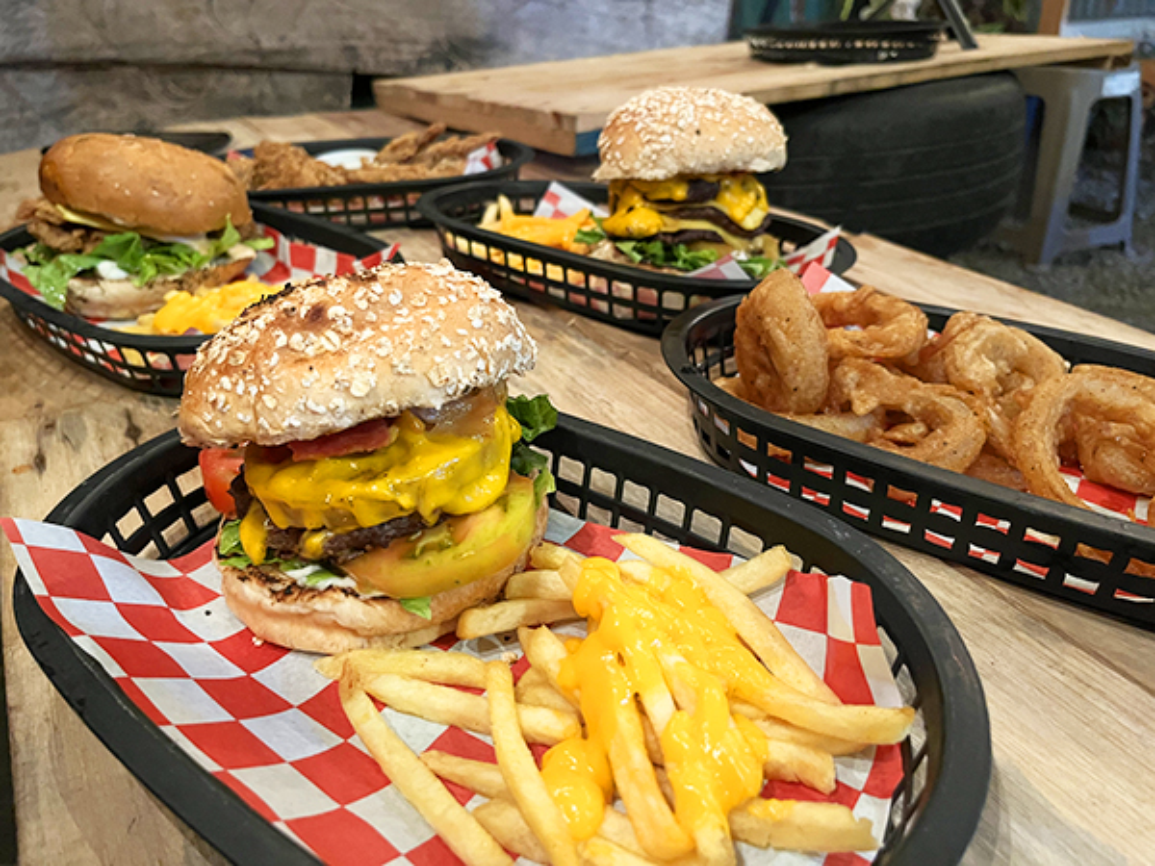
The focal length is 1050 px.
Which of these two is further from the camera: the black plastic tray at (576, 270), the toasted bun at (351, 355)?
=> It's the black plastic tray.
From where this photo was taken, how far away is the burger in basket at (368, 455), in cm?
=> The depth is 32.4 centimeters.
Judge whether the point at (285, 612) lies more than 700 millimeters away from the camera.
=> No.
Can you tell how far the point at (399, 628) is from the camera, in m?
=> About 0.336 meters from the camera.
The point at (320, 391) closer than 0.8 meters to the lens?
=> Yes.
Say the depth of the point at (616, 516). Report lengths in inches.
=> Roughly 15.2 inches from the viewpoint.
